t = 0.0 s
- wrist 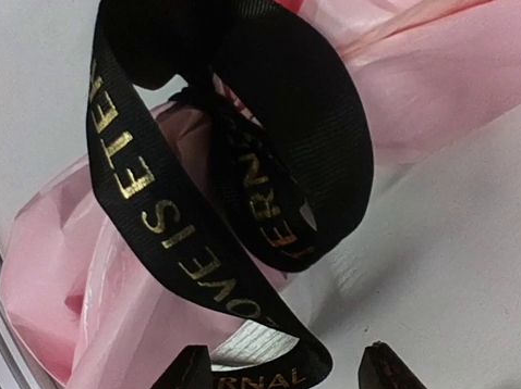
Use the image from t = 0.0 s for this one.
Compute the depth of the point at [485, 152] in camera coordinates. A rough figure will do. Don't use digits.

Five inches.

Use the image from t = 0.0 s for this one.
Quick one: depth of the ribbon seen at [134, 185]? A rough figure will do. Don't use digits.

Three inches.

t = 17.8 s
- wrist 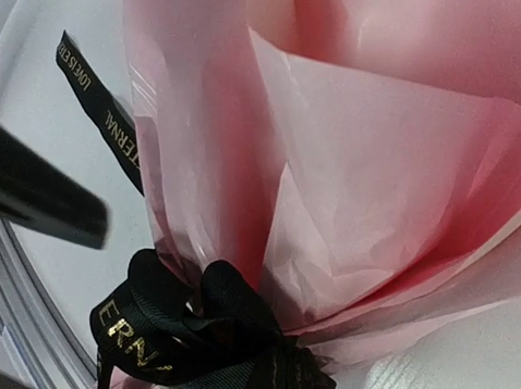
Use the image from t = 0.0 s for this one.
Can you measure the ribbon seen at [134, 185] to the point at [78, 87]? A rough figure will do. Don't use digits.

Six inches.

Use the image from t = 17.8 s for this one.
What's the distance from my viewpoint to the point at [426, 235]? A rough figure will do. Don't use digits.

Three inches.

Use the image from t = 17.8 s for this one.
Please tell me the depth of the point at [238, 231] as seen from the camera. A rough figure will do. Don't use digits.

Four inches.

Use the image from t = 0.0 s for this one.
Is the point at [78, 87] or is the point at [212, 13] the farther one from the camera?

The point at [78, 87].

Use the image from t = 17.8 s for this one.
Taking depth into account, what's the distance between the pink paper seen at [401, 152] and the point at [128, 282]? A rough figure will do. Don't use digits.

Four inches.

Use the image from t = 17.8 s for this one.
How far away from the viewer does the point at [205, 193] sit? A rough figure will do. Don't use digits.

Four inches.

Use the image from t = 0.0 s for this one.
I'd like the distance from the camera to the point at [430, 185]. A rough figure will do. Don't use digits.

Five inches.

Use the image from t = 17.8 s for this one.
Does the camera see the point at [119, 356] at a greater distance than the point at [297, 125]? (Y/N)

Y.

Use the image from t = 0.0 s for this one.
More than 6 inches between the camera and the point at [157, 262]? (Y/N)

N.

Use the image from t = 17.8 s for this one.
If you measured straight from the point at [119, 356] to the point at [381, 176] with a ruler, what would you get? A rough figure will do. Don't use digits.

Four inches.

